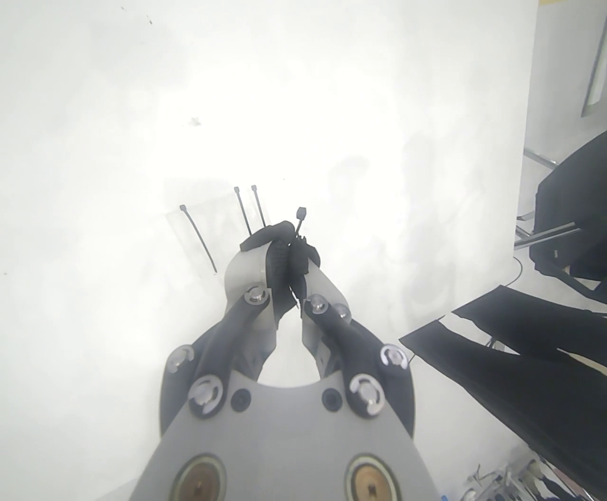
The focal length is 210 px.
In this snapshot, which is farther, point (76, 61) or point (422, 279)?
point (422, 279)

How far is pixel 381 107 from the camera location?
268 mm

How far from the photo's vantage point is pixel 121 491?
0.316m

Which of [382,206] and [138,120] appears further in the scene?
[382,206]

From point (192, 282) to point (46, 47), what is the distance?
240mm

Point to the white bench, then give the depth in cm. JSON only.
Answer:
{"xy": [143, 118], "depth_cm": 20.5}

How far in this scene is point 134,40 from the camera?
0.189 meters

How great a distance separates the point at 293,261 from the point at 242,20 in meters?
0.253

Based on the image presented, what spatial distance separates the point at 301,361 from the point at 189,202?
28.9cm

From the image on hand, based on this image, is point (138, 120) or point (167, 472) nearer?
point (167, 472)

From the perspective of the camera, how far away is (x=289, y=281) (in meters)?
0.113

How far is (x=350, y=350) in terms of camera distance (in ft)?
0.229

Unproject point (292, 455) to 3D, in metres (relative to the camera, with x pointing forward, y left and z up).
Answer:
(0.048, 0.000, -0.047)

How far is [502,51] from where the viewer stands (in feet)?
0.953

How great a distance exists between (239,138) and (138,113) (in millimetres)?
95

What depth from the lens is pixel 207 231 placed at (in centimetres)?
25.0

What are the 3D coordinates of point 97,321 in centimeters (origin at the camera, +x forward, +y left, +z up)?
(24.2, 22.2, -8.3)

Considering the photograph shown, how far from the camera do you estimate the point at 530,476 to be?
2681mm
